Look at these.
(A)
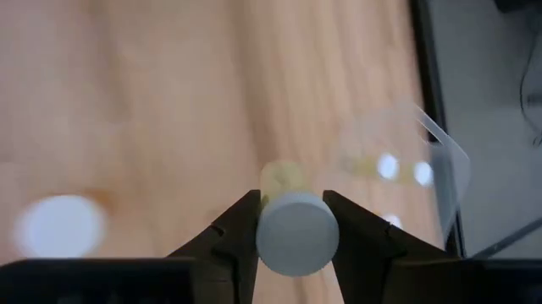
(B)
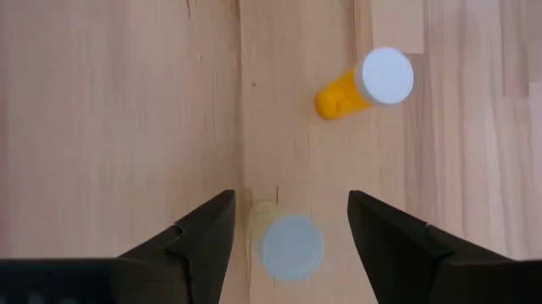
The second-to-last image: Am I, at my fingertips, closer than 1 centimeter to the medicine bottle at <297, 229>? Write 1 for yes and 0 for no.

0

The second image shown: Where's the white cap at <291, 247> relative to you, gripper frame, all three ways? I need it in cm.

Left: 0.1 centimeters / down: 1.7 centimeters / back: 0.8 centimeters

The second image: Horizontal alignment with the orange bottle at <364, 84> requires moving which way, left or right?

Right

